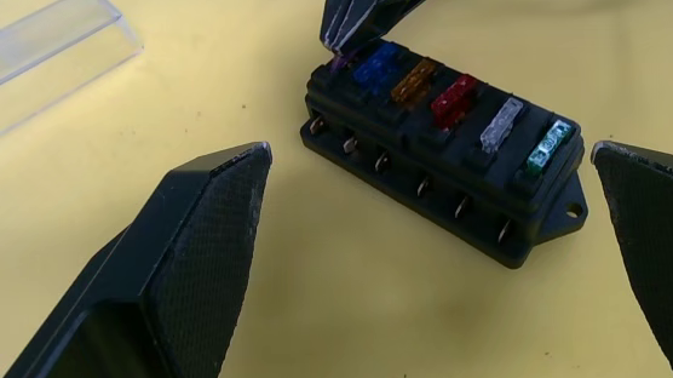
If the blue fuse at pixel (372, 75) is towed to the right on screen, is it being pulled toward the green fuse at pixel (561, 130)? Format: JSON
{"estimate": "yes"}
Does nudging the red fuse at pixel (453, 103) toward the right edge of the picture mean closing in on the green fuse at pixel (561, 130) sideways? Format: JSON
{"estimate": "yes"}
